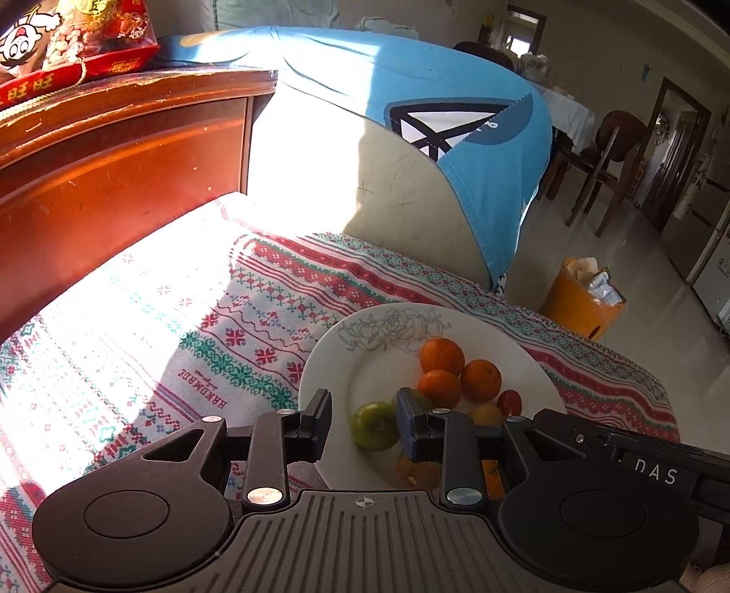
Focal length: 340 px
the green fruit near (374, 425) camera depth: 18.4 centimetres
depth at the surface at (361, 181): 33.8 centimetres
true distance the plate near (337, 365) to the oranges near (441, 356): 7.2 centimetres
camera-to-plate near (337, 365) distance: 22.9 centimetres
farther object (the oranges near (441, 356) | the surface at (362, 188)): the surface at (362, 188)
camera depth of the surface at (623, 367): 30.1 centimetres
